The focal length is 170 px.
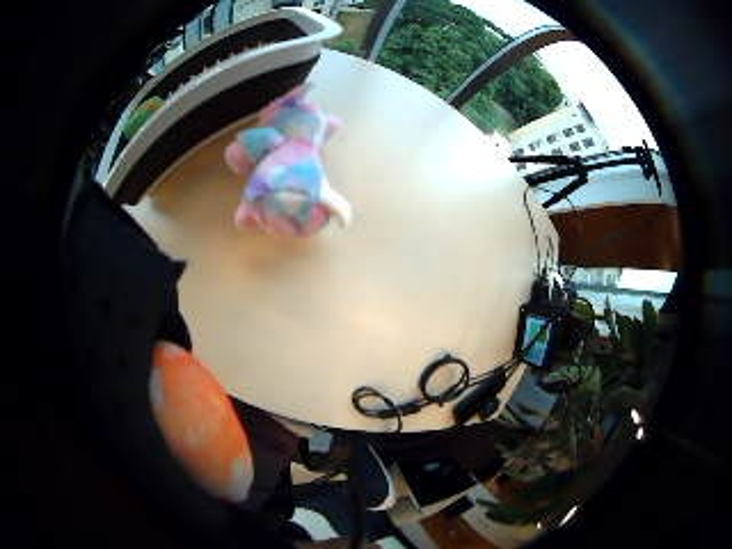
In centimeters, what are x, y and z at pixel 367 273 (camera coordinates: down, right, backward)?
(1.1, -0.5, -20.6)

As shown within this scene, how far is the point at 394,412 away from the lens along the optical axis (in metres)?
0.205

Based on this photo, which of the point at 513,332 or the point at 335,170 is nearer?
the point at 335,170

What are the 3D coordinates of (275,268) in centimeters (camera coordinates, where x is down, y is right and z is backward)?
(0.5, -10.5, -17.5)

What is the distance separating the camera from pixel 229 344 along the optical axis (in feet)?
0.516

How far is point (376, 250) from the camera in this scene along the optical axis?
0.684 ft

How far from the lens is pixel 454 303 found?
0.246 metres

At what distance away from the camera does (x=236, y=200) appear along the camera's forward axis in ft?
0.513

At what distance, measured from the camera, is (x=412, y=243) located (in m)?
0.223

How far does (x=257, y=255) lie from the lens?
0.168 meters

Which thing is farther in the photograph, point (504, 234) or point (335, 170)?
point (504, 234)

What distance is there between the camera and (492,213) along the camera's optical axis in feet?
0.883

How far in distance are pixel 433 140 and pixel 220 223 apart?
1.050 ft

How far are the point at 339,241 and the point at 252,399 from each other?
246 millimetres

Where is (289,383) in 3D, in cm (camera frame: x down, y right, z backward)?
(15.2, -10.5, -18.0)

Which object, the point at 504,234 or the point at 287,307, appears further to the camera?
the point at 504,234

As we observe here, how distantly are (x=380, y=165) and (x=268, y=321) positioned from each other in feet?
0.772

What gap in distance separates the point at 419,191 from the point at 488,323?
0.267 m

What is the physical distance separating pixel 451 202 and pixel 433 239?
0.070 metres

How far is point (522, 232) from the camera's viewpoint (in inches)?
11.94

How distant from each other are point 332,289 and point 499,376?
42.1 cm
